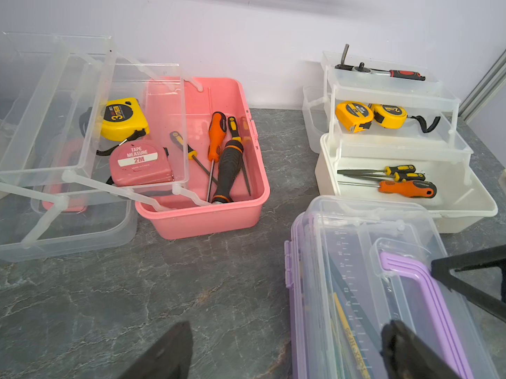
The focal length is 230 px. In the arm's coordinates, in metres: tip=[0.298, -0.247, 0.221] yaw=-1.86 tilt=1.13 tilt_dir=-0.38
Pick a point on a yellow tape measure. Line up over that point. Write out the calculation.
Yellow tape measure: at (125, 121)
Spot straight below the gripper: (246, 373)
Error right in the picture ≈ -0.177 m
Error up in the picture ≈ 0.234 m
Picture right, in the arm's axes = (cos(yaw), sin(yaw)) = (cos(-1.86), sin(-1.86)) = (-0.285, -0.958)
Picture up, in the arm's axes = (-sin(yaw), cos(yaw)) = (0.958, -0.285)
Move = error right × picture right + error up × picture up = -0.177 × (-0.285, -0.958) + 0.234 × (0.958, -0.285) = (0.275, 0.103) m
New position = tip + move = (0.298, -0.247) + (0.275, 0.103) = (0.573, -0.144) m
Distance to move = √(0.275² + 0.103²) = 0.294 m
Lined up before moving (within 0.02 m)? 0.294 ≥ 0.02, so no
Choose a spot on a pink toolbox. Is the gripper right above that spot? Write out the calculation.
Pink toolbox: at (191, 219)
Spot straight below the gripper: (246, 373)
Error right in the picture ≈ -0.084 m
Error up in the picture ≈ 0.143 m
Picture right, in the arm's axes = (cos(yaw), sin(yaw)) = (cos(-1.86), sin(-1.86)) = (-0.285, -0.958)
Picture up, in the arm's axes = (-sin(yaw), cos(yaw)) = (0.958, -0.285)
Move = error right × picture right + error up × picture up = -0.084 × (-0.285, -0.958) + 0.143 × (0.958, -0.285) = (0.161, 0.040) m
New position = tip + move = (0.298, -0.247) + (0.161, 0.040) = (0.459, -0.207) m
Distance to move = √(0.161² + 0.040²) = 0.166 m
Lined up (within 0.02 m)? 0.166 ≥ 0.02, so no
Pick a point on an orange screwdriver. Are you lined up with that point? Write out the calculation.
Orange screwdriver: at (411, 189)
Spot straight below the gripper: (246, 373)
Error right in the picture ≈ 0.269 m
Error up in the picture ≈ 0.259 m
Picture right, in the arm's axes = (cos(yaw), sin(yaw)) = (cos(-1.86), sin(-1.86)) = (-0.285, -0.958)
Picture up, in the arm's axes = (-sin(yaw), cos(yaw)) = (0.958, -0.285)
Move = error right × picture right + error up × picture up = 0.269 × (-0.285, -0.958) + 0.259 × (0.958, -0.285) = (0.171, -0.332) m
New position = tip + move = (0.298, -0.247) + (0.171, -0.332) = (0.469, -0.579) m
Distance to move = √(0.171² + (-0.332)²) = 0.373 m
Lined up (within 0.02 m)? 0.373 ≥ 0.02, so no
